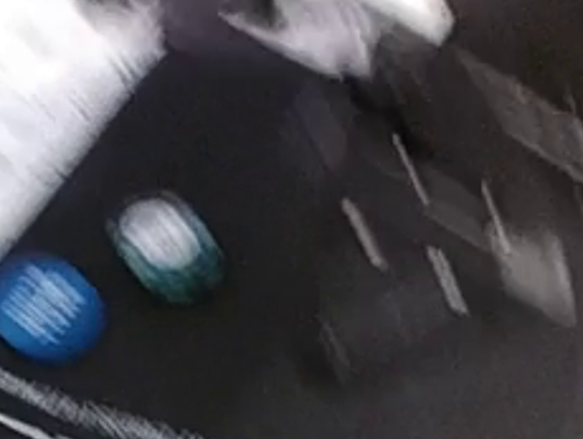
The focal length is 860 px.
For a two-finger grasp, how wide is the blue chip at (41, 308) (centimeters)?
4.6
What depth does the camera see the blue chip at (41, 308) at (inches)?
15.2
